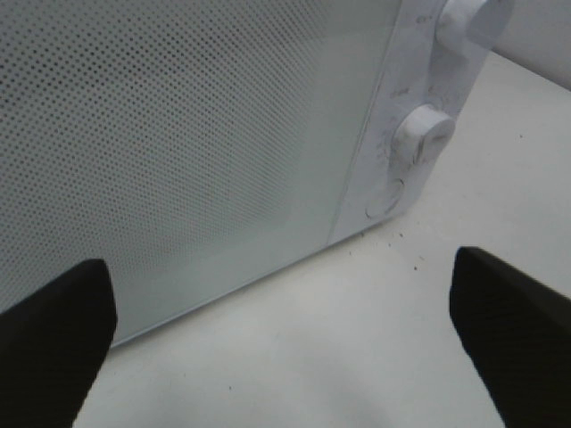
- Give the distance from the end effector fingertips to the microwave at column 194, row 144.
a: 15.9 cm
b: 5.4 cm
c: 9.3 cm
- c: 9.3 cm
- Required end-effector translation to the round knob at column 425, row 133?
a: 8.5 cm right / 1.4 cm up / 15.2 cm forward
b: 8.5 cm left / 1.4 cm up / 15.2 cm forward
- a: 8.5 cm right / 1.4 cm up / 15.2 cm forward
